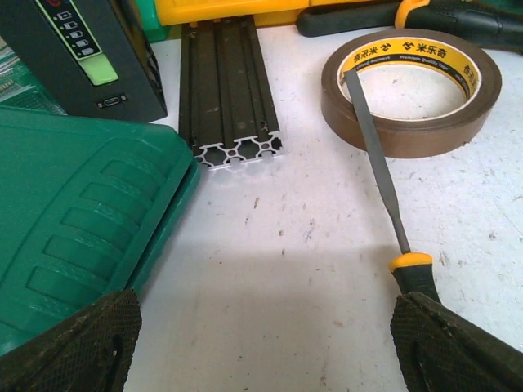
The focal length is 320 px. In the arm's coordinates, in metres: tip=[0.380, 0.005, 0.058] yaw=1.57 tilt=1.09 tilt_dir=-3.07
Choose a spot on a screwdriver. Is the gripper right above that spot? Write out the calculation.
Screwdriver: at (411, 269)
Going straight down, the gripper lands at: (286, 347)
Error right in the image ≈ 0.053 m
Error up in the image ≈ 0.024 m
Image right, in the arm's axes = (cos(yaw), sin(yaw)) = (cos(1.57), sin(1.57)) = (0.001, 1.000)
Image up, in the arm's axes = (-sin(yaw), cos(yaw)) = (-1.000, 0.001)
Move = error right × image right + error up × image up = 0.053 × (0.001, 1.000) + 0.024 × (-1.000, 0.001) = (-0.024, 0.053) m
Goal = tip + move = (0.380, 0.005) + (-0.024, 0.053) = (0.356, 0.058) m
Length of the move = √((-0.024)² + 0.053²) = 0.058 m
Lined up (within 0.02 m)? 0.058 ≥ 0.02, so no
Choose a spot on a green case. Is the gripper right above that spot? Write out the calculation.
Green case: at (96, 191)
Going straight down, the gripper lands at: (286, 347)
Error right in the image ≈ -0.073 m
Error up in the image ≈ 0.052 m
Image right, in the arm's axes = (cos(yaw), sin(yaw)) = (cos(1.57), sin(1.57)) = (0.001, 1.000)
Image up, in the arm's axes = (-sin(yaw), cos(yaw)) = (-1.000, 0.001)
Move = error right × image right + error up × image up = -0.073 × (0.001, 1.000) + 0.052 × (-1.000, 0.001) = (-0.052, -0.073) m
Goal = tip + move = (0.380, 0.005) + (-0.052, -0.073) = (0.328, -0.068) m
Length of the move = √((-0.052)² + (-0.073)²) = 0.090 m
Lined up (within 0.02 m)? 0.090 ≥ 0.02, so no
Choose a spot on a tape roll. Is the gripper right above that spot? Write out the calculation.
Tape roll: at (440, 52)
Going straight down, the gripper lands at: (286, 347)
Error right in the image ≈ 0.108 m
Error up in the image ≈ 0.167 m
Image right, in the arm's axes = (cos(yaw), sin(yaw)) = (cos(1.57), sin(1.57)) = (0.001, 1.000)
Image up, in the arm's axes = (-sin(yaw), cos(yaw)) = (-1.000, 0.001)
Move = error right × image right + error up × image up = 0.108 × (0.001, 1.000) + 0.167 × (-1.000, 0.001) = (-0.167, 0.108) m
Goal = tip + move = (0.380, 0.005) + (-0.167, 0.108) = (0.213, 0.113) m
Length of the move = √((-0.167)² + 0.108²) = 0.199 m
Lined up (within 0.02 m)? 0.199 ≥ 0.02, so no
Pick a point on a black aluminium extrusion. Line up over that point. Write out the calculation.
Black aluminium extrusion: at (227, 122)
Going straight down, the gripper lands at: (286, 347)
Error right in the image ≈ -0.029 m
Error up in the image ≈ 0.121 m
Image right, in the arm's axes = (cos(yaw), sin(yaw)) = (cos(1.57), sin(1.57)) = (0.001, 1.000)
Image up, in the arm's axes = (-sin(yaw), cos(yaw)) = (-1.000, 0.001)
Move = error right × image right + error up × image up = -0.029 × (0.001, 1.000) + 0.121 × (-1.000, 0.001) = (-0.121, -0.029) m
Goal = tip + move = (0.380, 0.005) + (-0.121, -0.029) = (0.259, -0.024) m
Length of the move = √((-0.121)² + (-0.029)²) = 0.124 m
Lined up to begin with (within 0.02 m)? 0.124 ≥ 0.02, so no
